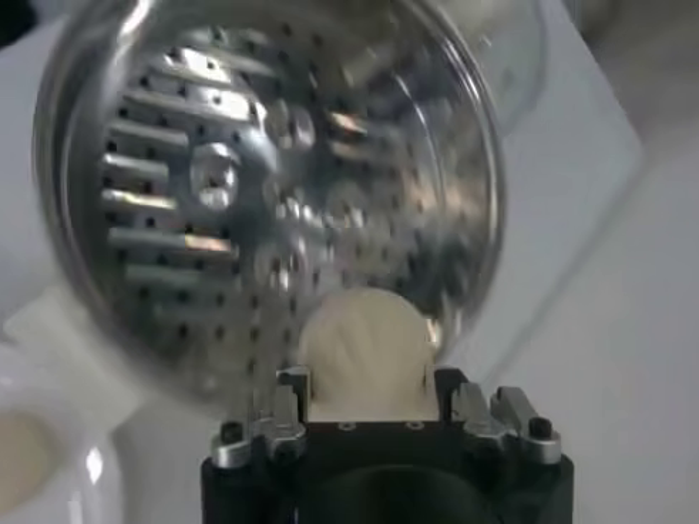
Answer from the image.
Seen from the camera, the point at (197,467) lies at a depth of 454 mm.
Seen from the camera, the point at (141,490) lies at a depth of 430 mm.
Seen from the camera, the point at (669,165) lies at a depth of 709 mm.
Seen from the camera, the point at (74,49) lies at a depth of 271 mm.
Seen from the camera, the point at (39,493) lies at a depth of 391 mm.
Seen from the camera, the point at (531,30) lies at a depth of 688 mm.
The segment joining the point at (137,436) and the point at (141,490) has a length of 51 mm.
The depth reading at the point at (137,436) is 432 mm.
